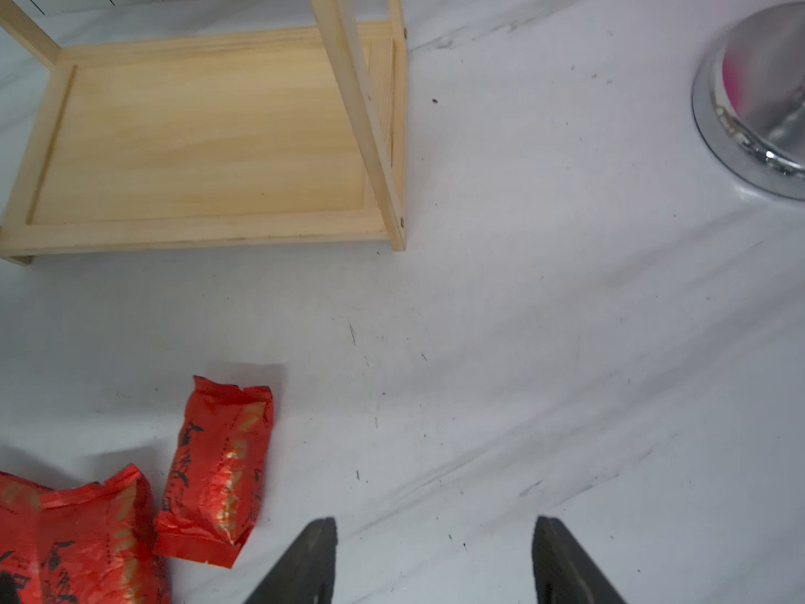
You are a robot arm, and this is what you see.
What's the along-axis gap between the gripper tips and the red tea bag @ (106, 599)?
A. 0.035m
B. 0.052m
B.
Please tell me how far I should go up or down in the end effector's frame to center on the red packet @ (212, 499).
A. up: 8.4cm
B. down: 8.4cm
B.
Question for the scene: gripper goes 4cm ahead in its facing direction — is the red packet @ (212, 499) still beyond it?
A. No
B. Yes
B.
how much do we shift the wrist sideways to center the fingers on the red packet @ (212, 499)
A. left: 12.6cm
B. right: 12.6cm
A.
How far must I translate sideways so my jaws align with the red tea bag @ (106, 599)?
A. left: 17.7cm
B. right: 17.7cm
A.
